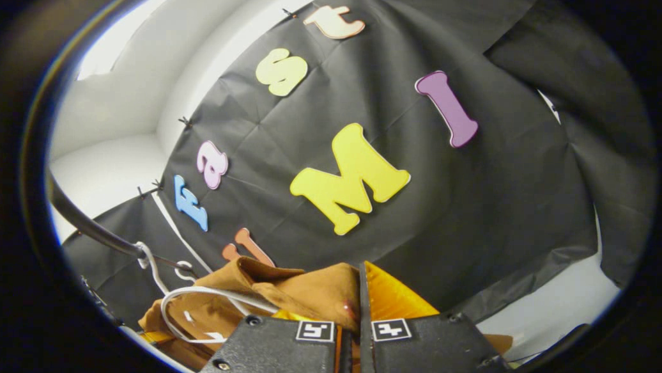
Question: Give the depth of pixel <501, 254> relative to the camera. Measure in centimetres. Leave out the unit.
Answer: 61.6

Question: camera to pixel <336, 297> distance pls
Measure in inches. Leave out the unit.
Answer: 3.7

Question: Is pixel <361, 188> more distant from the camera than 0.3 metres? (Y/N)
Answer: Y.

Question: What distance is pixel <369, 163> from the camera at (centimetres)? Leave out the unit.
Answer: 68.2

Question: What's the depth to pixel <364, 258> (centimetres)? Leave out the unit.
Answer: 72.6

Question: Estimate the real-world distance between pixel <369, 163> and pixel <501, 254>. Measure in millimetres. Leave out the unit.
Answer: 739

